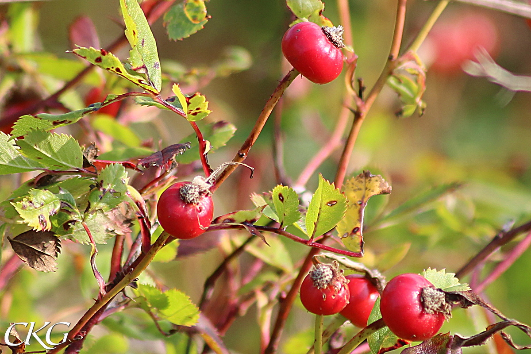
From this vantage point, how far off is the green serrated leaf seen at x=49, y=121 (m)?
0.15 m
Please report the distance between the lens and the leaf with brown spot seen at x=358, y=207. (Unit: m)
0.18 m
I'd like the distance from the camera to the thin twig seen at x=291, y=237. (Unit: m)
0.16 m
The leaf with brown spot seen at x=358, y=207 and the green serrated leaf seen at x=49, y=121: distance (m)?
0.07 m
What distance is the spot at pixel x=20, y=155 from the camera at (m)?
0.16 m
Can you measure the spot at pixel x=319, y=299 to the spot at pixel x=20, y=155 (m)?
0.07 m
